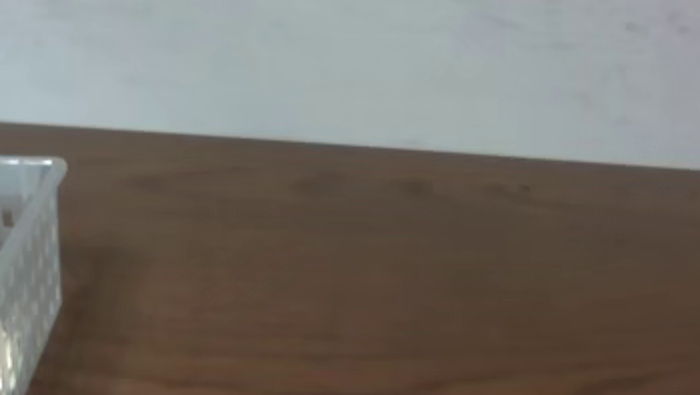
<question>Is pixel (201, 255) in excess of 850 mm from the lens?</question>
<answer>no</answer>
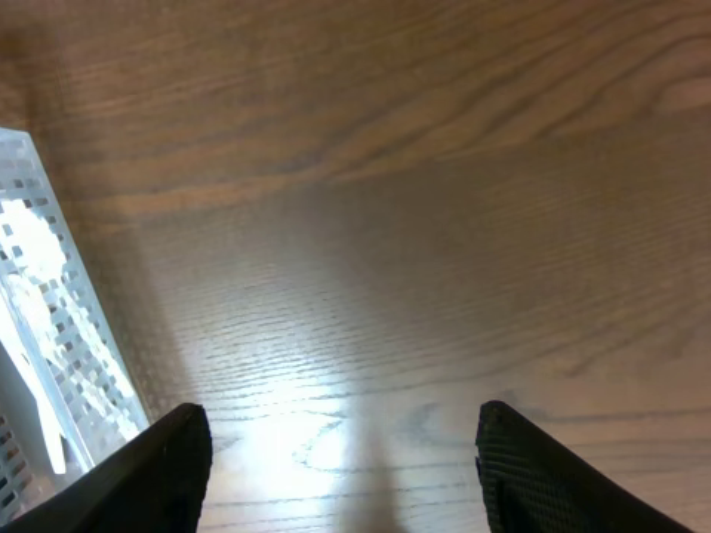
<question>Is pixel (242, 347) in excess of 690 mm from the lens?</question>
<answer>no</answer>
